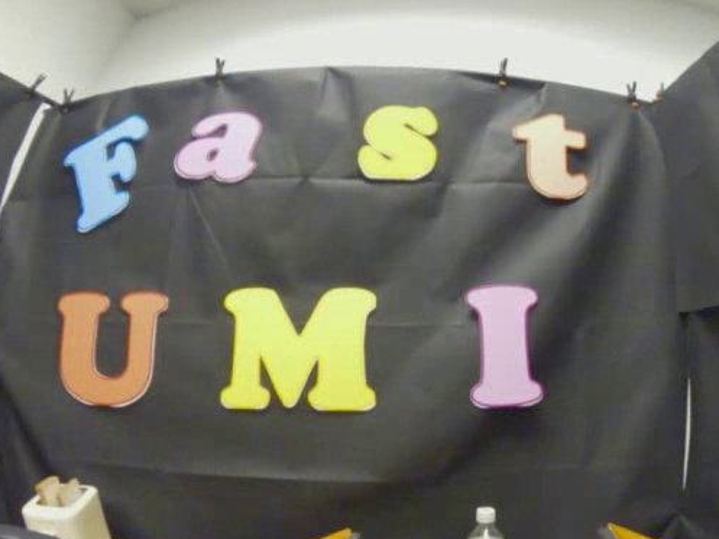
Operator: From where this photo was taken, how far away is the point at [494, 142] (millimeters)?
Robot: About 1273 millimeters.
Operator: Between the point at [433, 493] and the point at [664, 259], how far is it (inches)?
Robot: About 36.6 inches.
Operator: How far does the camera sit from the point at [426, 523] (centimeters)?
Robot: About 93.0 centimeters.
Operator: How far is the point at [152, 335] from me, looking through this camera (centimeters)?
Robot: About 110.4 centimeters.
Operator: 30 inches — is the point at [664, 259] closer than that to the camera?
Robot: No.
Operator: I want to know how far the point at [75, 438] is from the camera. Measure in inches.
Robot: About 38.8 inches.
